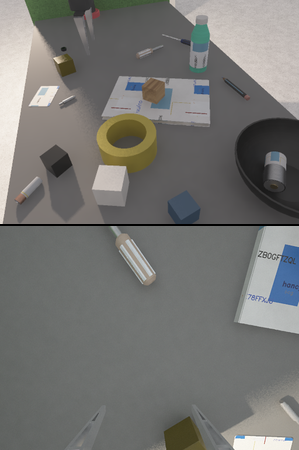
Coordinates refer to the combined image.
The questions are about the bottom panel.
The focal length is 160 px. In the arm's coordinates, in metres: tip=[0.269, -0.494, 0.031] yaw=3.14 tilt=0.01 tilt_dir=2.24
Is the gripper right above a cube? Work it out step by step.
Cube: at (184, 436)
Where the gripper would land: (148, 386)
Offset right in the image ≈ 0.045 m
Offset up in the image ≈ -0.054 m
Image right, in the arm's axes = (cos(yaw), sin(yaw)) = (cos(3.14), sin(3.14)) = (-1.000, 0.002)
Image up, in the arm's axes = (-sin(yaw), cos(yaw)) = (-0.002, -1.000)
Move = offset right × image right + offset up × image up = 0.045 × (-1.000, 0.002) + (-0.054) × (-0.002, -1.000) = (-0.045, 0.054) m
Target = tip + move = (0.269, -0.494) + (-0.045, 0.054) = (0.224, -0.440) m
Length of the move = √((-0.045)² + 0.054²) = 0.070 m
Lined up (within 0.02 m)? 0.070 ≥ 0.02, so no
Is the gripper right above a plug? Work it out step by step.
Plug: at (289, 411)
Where the gripper would land: (148, 386)
Offset right in the image ≈ 0.193 m
Offset up in the image ≈ -0.035 m
Image right, in the arm's axes = (cos(yaw), sin(yaw)) = (cos(3.14), sin(3.14)) = (-1.000, 0.002)
Image up, in the arm's axes = (-sin(yaw), cos(yaw)) = (-0.002, -1.000)
Move = offset right × image right + offset up × image up = 0.193 × (-1.000, 0.002) + (-0.035) × (-0.002, -1.000) = (-0.193, 0.035) m
Target = tip + move = (0.269, -0.494) + (-0.193, 0.035) = (0.076, -0.459) m
Length of the move = √((-0.193)² + 0.035²) = 0.196 m
Lined up (within 0.02 m)? 0.196 ≥ 0.02, so no
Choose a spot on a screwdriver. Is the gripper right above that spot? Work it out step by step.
Screwdriver: at (133, 256)
Where the gripper would land: (148, 386)
Offset right in the image ≈ -0.015 m
Offset up in the image ≈ 0.159 m
Image right, in the arm's axes = (cos(yaw), sin(yaw)) = (cos(3.14), sin(3.14)) = (-1.000, 0.002)
Image up, in the arm's axes = (-sin(yaw), cos(yaw)) = (-0.002, -1.000)
Move = offset right × image right + offset up × image up = -0.015 × (-1.000, 0.002) + 0.159 × (-0.002, -1.000) = (0.015, -0.159) m
Target = tip + move = (0.269, -0.494) + (0.015, -0.159) = (0.284, -0.653) m
Length of the move = √(0.015² + (-0.159)²) = 0.160 m
Lined up (within 0.02 m)? 0.160 ≥ 0.02, so no
